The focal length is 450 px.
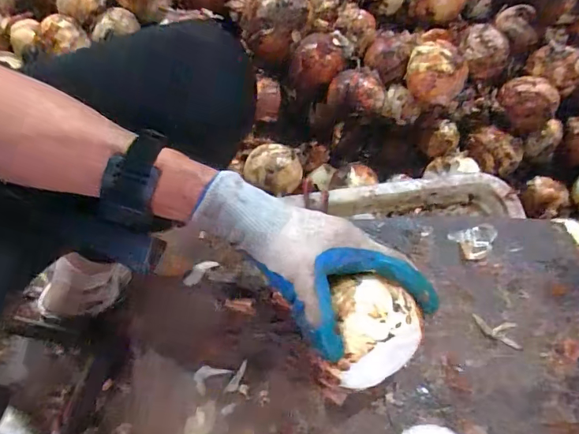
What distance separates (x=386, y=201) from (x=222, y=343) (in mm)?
229

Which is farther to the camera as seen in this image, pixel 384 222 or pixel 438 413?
pixel 384 222

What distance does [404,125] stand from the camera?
2.339 feet

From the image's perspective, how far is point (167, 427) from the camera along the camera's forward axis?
2.098 feet

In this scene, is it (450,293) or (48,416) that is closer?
(450,293)

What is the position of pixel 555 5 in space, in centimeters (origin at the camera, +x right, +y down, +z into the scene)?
(40.7, -32.2, 68.7)

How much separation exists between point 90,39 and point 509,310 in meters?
0.756

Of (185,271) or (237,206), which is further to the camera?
(185,271)

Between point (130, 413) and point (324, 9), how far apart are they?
2.412 ft

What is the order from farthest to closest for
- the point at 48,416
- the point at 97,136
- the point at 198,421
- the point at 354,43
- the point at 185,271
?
the point at 354,43
the point at 48,416
the point at 185,271
the point at 198,421
the point at 97,136

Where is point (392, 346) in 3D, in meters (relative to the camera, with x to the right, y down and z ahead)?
(0.075, 0.094, 0.330)

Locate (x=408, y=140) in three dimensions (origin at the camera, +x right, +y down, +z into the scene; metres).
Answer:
(0.189, -0.121, 0.716)

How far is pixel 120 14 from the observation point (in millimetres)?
777

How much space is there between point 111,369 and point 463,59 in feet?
2.240

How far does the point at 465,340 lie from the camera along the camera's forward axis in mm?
406

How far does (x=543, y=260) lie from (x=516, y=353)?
9.8 centimetres

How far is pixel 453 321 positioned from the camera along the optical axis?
413 mm

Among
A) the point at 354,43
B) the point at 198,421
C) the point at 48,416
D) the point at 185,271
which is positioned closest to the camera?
the point at 198,421

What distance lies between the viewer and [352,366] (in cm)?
32.1

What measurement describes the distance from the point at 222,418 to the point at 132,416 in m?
0.342

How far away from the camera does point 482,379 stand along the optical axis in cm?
39.0

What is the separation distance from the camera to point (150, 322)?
1.273ft

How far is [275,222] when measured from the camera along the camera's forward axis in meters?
0.323
